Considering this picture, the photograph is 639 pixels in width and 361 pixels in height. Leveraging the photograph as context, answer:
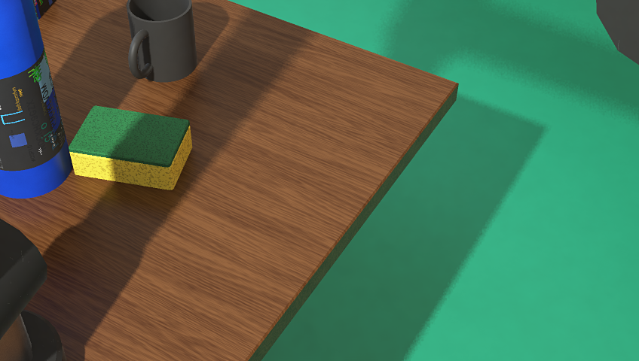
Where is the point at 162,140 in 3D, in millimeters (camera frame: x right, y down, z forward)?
(-164, -42, 929)

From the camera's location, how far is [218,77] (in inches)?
42.09

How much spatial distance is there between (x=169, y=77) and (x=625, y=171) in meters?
1.139

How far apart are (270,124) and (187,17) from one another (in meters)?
0.156

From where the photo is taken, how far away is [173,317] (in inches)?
32.20

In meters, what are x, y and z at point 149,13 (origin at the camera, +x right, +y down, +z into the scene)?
(-0.204, -0.201, 1.069)

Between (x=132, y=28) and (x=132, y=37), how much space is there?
0.013m

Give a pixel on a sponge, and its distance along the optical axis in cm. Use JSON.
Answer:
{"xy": [131, 147], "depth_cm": 91.9}

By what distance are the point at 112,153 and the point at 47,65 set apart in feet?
0.366

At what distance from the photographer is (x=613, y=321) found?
1576mm

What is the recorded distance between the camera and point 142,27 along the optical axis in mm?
1008

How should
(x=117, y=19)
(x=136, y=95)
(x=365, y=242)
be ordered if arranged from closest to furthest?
(x=136, y=95)
(x=117, y=19)
(x=365, y=242)

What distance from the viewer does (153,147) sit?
3.019 ft

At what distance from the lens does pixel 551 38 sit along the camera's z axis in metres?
2.175

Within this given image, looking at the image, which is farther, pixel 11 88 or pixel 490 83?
pixel 490 83

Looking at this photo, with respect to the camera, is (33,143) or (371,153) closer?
(33,143)

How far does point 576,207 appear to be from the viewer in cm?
177.1

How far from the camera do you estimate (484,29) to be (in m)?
2.196
